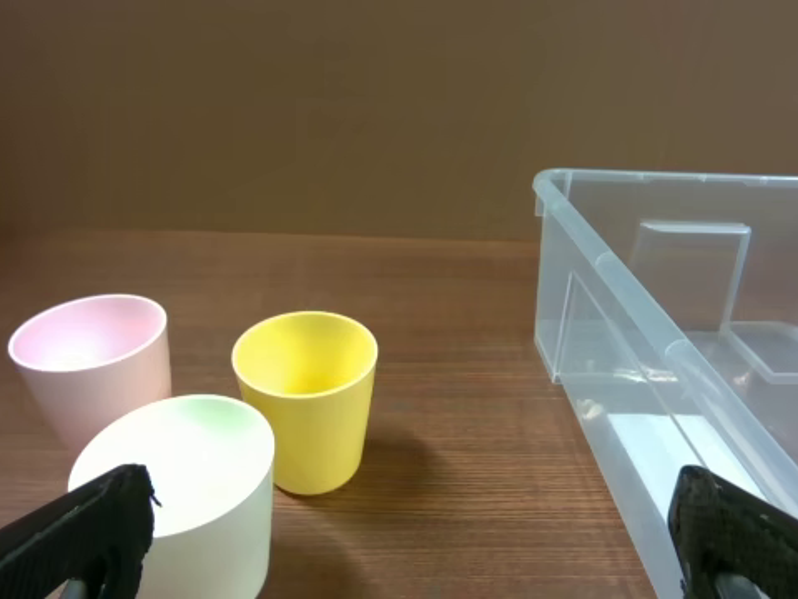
If the yellow cup at (305, 355) and the pink cup at (87, 350) traded places, would the yellow cup at (305, 355) then be on the right or left of the pink cup at (87, 350) in the photo?
Left
Would a leftward swipe starting at the pink cup at (87, 350), as seen by the camera, head toward the yellow cup at (305, 355)?
No
